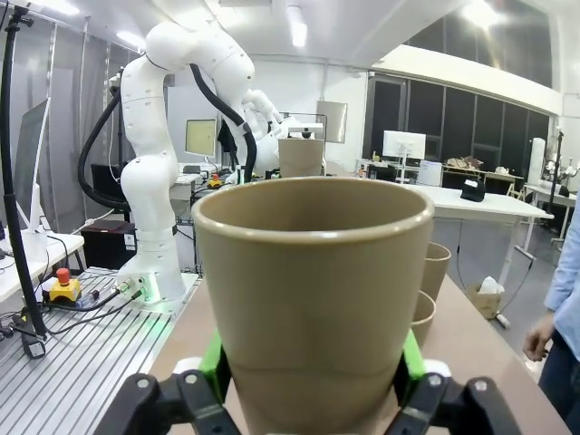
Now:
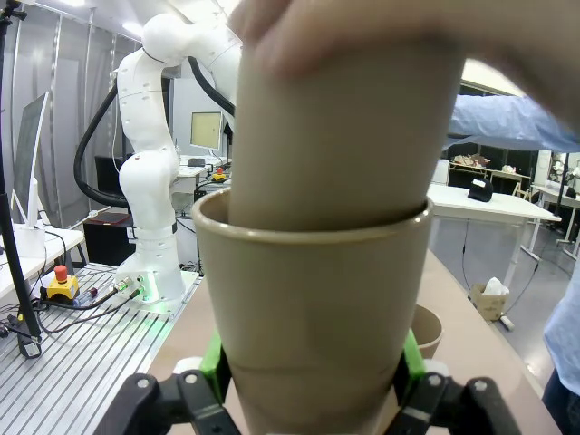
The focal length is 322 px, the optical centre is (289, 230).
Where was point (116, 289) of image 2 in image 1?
[118, 290]
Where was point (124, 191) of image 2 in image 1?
[126, 194]
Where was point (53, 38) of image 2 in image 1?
[48, 47]
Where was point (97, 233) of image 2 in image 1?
[95, 240]
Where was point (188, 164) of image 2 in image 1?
[184, 171]
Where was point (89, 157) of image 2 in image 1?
[88, 163]
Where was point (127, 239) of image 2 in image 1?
[124, 246]
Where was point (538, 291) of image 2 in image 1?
[534, 289]
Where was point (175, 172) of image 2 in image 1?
[175, 176]
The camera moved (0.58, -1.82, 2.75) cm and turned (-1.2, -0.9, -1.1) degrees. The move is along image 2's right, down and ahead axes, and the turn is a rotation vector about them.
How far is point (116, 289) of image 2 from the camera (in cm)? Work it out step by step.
Same point in image 1: (118, 290)
Lens distortion: too large to triangulate
Estimated depth ≈ 74.3 cm
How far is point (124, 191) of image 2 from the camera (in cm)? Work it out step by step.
Same point in image 1: (126, 194)
Lens distortion: too large to triangulate
Estimated depth ≈ 68.0 cm
